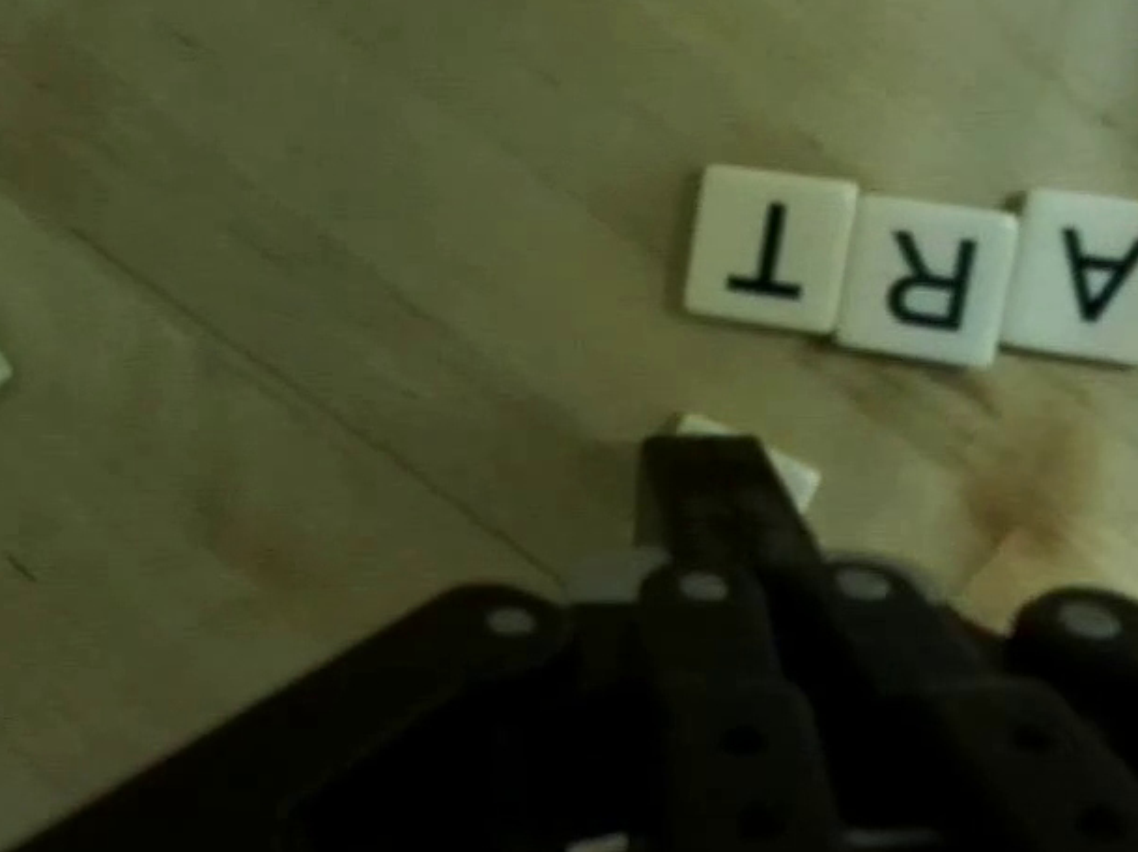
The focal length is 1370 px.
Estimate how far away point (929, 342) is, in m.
0.17
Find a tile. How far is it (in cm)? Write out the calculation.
Position in the image: (1105, 247)
Opposite edges: (1089, 357), (1112, 198)
Size in pixels = sqrt((1112 - 1089)^2 + (357 - 198)^2) = 161 px
Physical size ≈ 1.9 cm
Depth = focal length * physical size / size in pixels = 1370 * 1.9 / 161 = 16.2 cm
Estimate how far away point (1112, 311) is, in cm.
16.1
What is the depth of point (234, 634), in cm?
19.8
